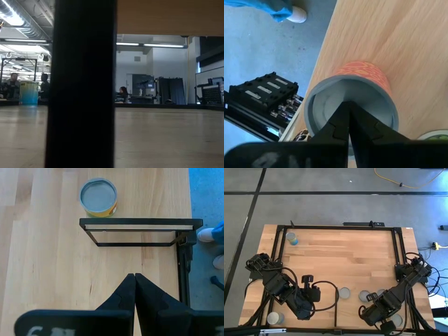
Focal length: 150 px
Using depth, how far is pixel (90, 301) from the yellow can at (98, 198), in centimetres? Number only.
27

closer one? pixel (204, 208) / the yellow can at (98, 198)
yellow can at (98, 198)

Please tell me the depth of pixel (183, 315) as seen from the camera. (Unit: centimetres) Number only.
4

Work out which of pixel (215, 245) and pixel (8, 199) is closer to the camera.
pixel (8, 199)

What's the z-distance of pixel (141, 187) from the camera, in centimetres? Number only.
29

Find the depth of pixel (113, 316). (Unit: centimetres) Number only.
3

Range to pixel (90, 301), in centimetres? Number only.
40

